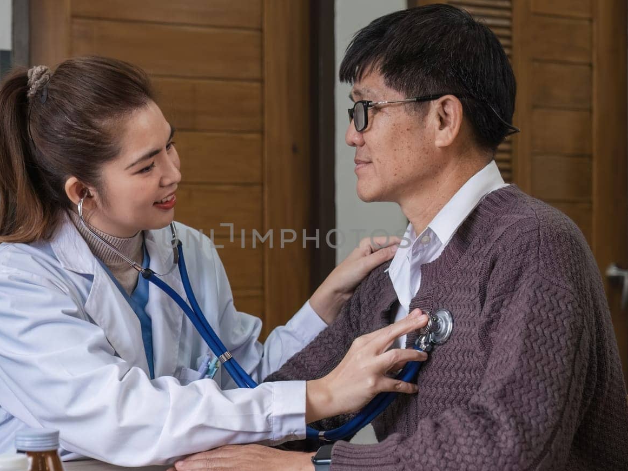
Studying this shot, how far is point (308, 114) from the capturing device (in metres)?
2.94

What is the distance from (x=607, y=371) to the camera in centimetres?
122

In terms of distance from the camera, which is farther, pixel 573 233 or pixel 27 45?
pixel 27 45

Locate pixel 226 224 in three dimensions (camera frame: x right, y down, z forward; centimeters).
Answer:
(-29, -4, 285)

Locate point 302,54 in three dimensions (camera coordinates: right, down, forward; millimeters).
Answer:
(-39, -622, 2936)

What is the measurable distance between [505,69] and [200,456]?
2.66 feet

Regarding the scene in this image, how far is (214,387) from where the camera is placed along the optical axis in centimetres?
123

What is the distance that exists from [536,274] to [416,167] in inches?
14.5

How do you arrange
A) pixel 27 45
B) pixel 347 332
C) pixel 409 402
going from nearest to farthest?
pixel 409 402 → pixel 347 332 → pixel 27 45

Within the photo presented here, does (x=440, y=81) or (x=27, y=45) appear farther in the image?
(x=27, y=45)

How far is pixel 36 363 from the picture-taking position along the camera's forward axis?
123 cm

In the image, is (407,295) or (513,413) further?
(407,295)

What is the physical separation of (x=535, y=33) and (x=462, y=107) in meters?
1.98

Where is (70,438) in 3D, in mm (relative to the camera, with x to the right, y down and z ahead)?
(-355, 295, 1228)

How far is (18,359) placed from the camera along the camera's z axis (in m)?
1.26

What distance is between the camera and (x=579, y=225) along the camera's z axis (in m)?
3.31

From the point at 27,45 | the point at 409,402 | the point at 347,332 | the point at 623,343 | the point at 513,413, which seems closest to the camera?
the point at 513,413

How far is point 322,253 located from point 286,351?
1.14 meters

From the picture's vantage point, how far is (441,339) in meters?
1.30

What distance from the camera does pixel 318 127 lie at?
2.89m

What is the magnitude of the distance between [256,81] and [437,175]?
1519mm

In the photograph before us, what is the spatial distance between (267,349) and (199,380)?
0.54 m

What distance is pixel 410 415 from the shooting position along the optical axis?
1.37 meters
